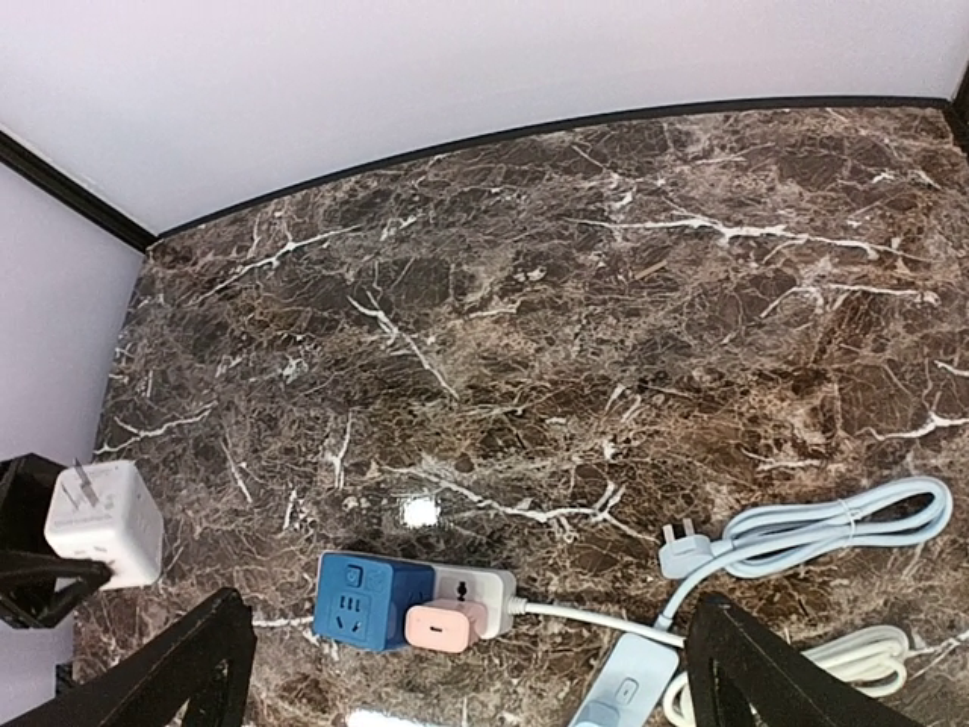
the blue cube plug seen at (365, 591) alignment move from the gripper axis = 2.7 inches to the left / 6.9 inches down.
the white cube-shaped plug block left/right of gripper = Left.
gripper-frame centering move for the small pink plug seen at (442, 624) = 0.7 inches to the left / 7.4 inches down.
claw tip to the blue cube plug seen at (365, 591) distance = 9.5 inches.
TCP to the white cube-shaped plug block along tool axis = 4.2 inches.
